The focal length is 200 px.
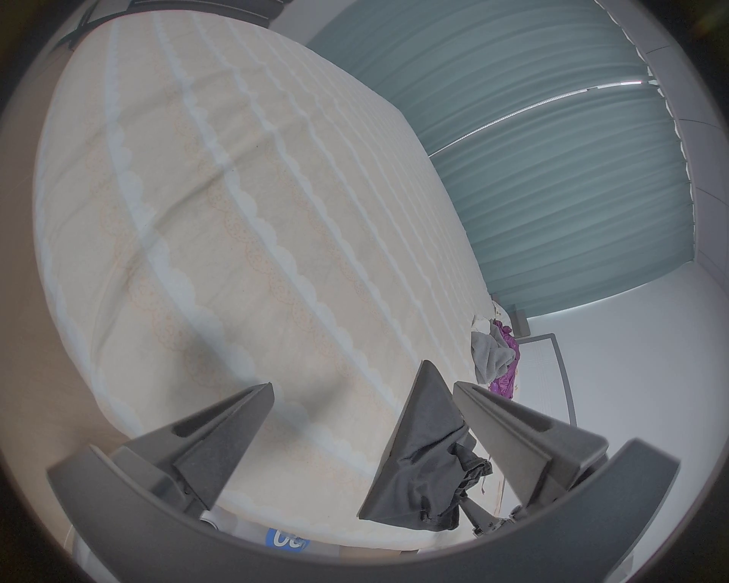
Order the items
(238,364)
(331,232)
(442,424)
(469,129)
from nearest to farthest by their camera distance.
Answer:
(238,364) < (331,232) < (442,424) < (469,129)

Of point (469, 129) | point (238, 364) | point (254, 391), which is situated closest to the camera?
point (254, 391)

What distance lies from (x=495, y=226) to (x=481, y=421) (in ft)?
5.63

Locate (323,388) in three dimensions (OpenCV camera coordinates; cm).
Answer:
(-3.2, 7.7, 14.6)

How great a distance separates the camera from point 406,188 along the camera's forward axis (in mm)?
439

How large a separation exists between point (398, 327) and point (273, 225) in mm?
186

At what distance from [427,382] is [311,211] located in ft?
0.84

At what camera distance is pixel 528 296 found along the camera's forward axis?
1.49m

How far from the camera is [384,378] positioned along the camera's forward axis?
0.20 m

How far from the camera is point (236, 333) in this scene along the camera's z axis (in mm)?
109

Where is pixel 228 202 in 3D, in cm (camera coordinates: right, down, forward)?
(-10.2, -6.7, 12.2)

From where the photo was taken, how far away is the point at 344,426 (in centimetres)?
14.9

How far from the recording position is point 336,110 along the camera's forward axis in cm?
29.2

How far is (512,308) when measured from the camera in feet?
5.37

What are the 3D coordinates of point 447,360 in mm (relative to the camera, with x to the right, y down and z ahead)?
(162, 134, 355)

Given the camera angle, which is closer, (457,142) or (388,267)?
(388,267)

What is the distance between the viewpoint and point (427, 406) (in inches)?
8.99

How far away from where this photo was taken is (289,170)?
0.18 metres

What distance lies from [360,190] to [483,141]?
147.6cm

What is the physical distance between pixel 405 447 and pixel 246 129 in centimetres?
36.8

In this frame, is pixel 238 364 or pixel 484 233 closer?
pixel 238 364

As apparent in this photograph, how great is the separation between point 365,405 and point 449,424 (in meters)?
0.17

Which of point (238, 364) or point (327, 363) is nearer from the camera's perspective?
point (238, 364)
